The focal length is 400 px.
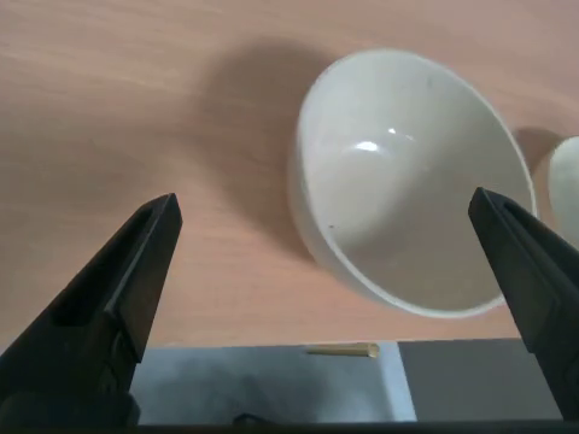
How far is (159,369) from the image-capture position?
33.42 inches

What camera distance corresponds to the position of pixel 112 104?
7.98 inches

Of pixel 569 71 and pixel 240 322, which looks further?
pixel 569 71

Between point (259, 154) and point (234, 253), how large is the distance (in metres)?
0.06

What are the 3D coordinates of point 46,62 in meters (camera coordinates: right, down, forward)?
(-0.121, -0.077, 0.198)

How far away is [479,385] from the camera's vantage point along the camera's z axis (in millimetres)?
688

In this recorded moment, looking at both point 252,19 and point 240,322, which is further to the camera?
point 252,19

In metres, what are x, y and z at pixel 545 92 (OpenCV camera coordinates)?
(0.243, -0.119, 0.370)

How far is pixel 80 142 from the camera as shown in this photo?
189 millimetres

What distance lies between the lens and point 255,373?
91.5 centimetres

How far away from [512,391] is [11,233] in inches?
28.16

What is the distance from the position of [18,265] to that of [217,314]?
8.4 cm

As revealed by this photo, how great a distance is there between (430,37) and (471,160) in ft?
0.51

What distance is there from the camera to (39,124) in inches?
7.31

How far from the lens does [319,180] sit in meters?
0.23

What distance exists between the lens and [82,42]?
20.9cm

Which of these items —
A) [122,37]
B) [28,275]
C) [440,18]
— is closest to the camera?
[28,275]
